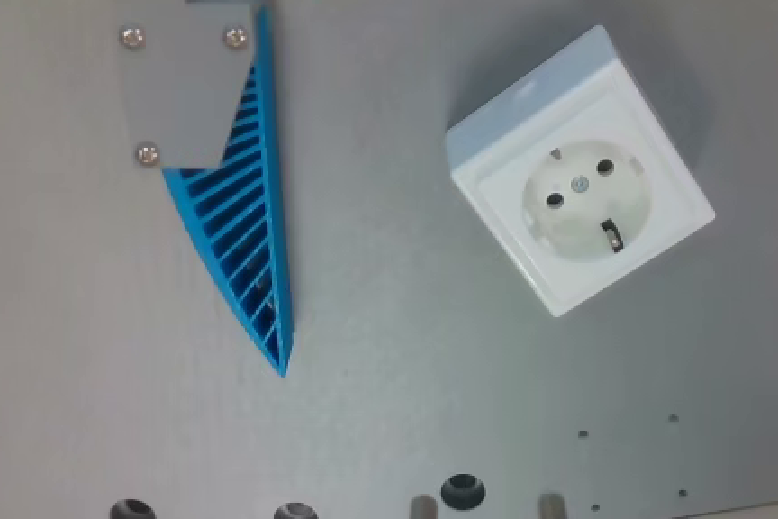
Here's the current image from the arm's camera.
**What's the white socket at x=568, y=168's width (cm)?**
The white socket at x=568, y=168: about 5.9 cm.

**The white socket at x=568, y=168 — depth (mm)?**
I'd say 343 mm.

